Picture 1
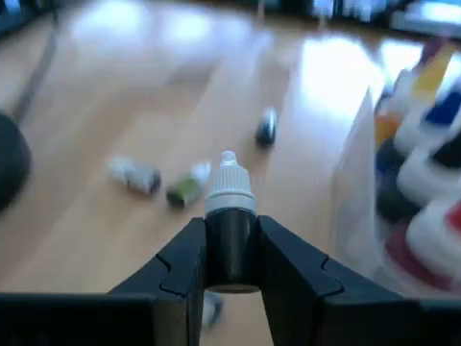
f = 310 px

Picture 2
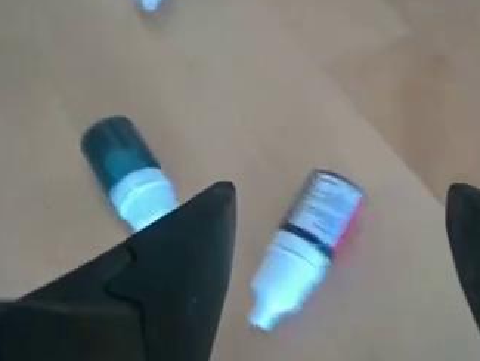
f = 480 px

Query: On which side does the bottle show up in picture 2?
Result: right
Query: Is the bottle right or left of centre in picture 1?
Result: left
